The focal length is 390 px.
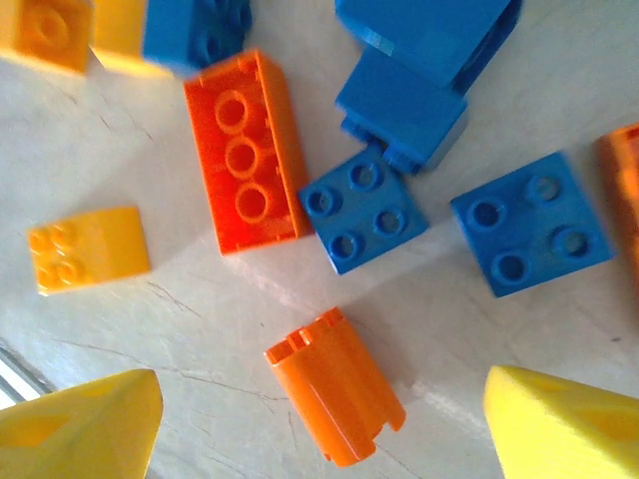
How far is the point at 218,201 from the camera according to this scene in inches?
5.46

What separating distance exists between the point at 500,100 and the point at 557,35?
0.023 meters

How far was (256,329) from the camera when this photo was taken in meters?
0.164

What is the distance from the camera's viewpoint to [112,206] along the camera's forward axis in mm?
187

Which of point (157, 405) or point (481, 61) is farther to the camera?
point (481, 61)

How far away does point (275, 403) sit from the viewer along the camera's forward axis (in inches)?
6.47

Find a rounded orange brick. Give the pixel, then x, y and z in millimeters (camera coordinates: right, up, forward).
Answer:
[334,390], at (6, -48, 125)

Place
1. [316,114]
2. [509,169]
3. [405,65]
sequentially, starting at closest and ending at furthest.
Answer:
[405,65]
[509,169]
[316,114]

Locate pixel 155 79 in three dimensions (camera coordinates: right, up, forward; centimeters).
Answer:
(-7.0, 7.1, 17.0)

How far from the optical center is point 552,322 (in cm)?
12.4

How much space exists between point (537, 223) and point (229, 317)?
122 millimetres

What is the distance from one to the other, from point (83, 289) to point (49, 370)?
0.187ft

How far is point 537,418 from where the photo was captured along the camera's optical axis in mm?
72

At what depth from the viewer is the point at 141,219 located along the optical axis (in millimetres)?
181

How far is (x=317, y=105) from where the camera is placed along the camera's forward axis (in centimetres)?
14.5

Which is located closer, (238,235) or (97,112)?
(238,235)

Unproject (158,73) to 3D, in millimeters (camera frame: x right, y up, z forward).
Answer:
(-67, 71, 166)

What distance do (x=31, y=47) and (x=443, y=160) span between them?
0.562ft
